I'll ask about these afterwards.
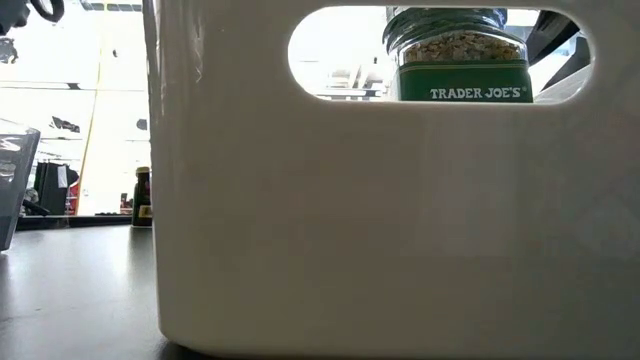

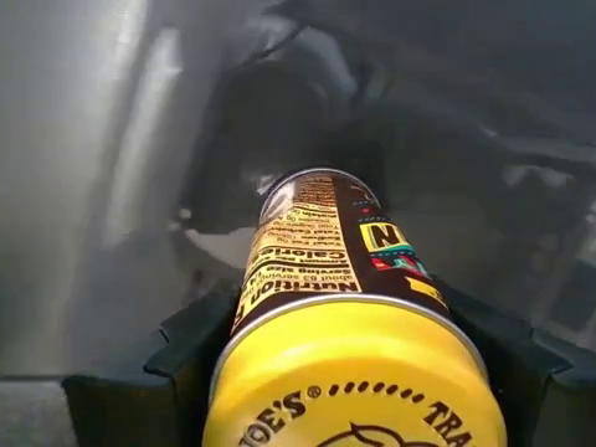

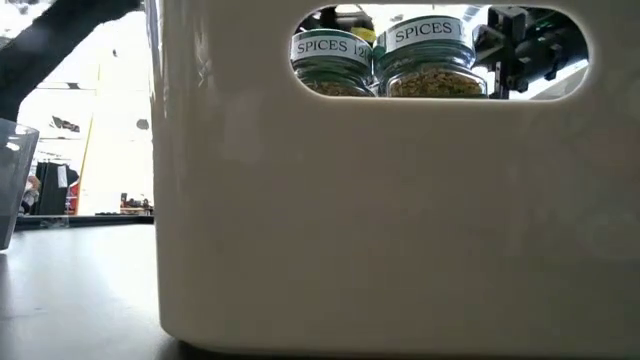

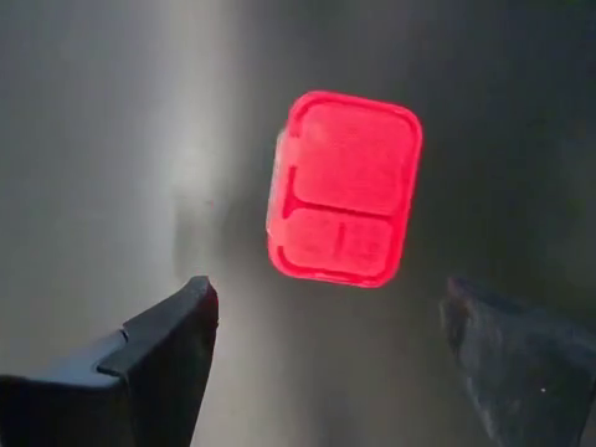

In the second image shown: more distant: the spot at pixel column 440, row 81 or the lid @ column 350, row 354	the spot at pixel column 440, row 81
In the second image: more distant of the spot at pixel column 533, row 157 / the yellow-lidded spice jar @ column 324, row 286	the spot at pixel column 533, row 157
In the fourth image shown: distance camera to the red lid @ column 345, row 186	13.3 centimetres
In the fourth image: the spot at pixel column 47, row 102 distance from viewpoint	19.9 centimetres
